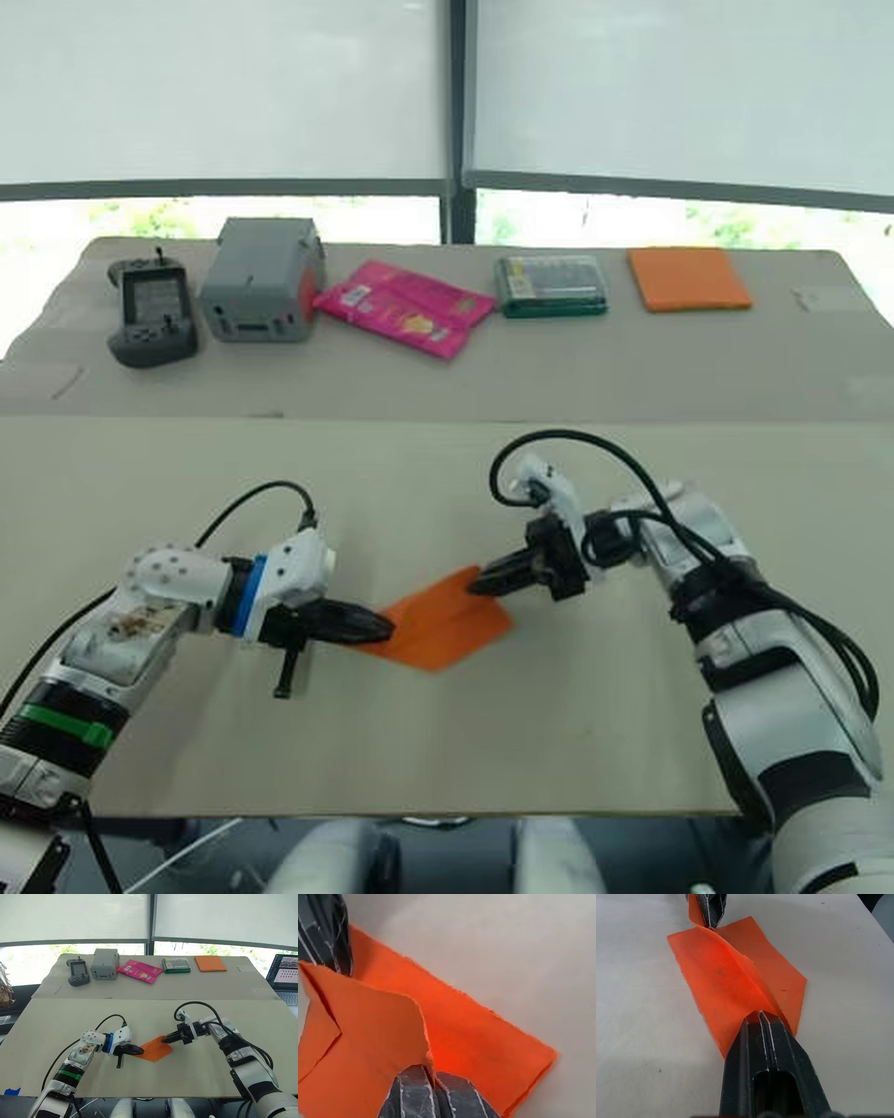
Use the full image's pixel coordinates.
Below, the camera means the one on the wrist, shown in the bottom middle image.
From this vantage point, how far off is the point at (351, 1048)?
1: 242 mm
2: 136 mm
2
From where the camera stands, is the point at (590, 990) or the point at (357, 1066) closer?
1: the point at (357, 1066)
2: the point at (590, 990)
2
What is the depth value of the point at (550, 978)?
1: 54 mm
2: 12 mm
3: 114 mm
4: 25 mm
3
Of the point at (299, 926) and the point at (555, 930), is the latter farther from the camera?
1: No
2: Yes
1
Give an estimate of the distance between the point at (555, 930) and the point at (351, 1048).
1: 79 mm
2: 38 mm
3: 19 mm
1
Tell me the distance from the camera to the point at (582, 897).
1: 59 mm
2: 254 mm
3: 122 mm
3
